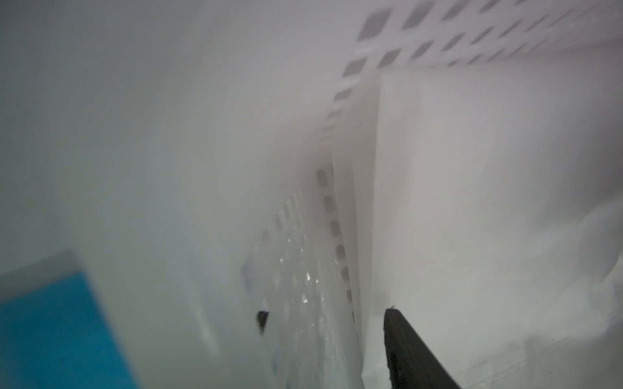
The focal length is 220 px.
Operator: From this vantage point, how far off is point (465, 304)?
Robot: The estimated depth of point (465, 304) from the camera is 119 millimetres.
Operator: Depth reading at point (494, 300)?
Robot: The camera sees point (494, 300) at a depth of 122 millimetres.
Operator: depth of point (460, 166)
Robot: Looking through the camera, point (460, 166) is about 93 millimetres away.
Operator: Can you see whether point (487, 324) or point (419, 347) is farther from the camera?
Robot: Measured from the camera, the farther of point (487, 324) and point (419, 347) is point (487, 324).
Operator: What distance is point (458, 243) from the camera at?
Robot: The camera is separated from point (458, 243) by 109 millimetres.
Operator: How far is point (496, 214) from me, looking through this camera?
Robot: The estimated depth of point (496, 214) from the camera is 109 millimetres.
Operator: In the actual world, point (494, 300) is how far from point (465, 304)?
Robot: Measured in 3D, the distance from point (494, 300) to point (465, 304) is 19 millimetres.
